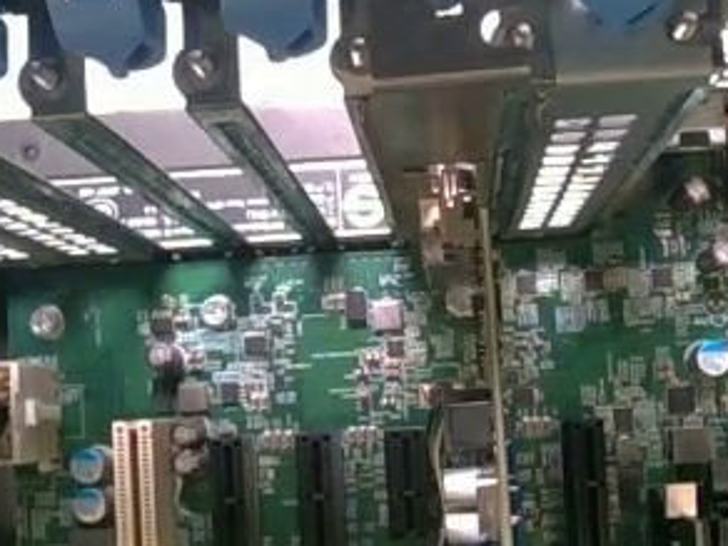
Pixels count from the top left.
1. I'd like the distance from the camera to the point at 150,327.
237 mm
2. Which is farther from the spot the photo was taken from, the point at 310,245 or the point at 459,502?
The point at 310,245
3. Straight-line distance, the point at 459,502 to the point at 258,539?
81 mm
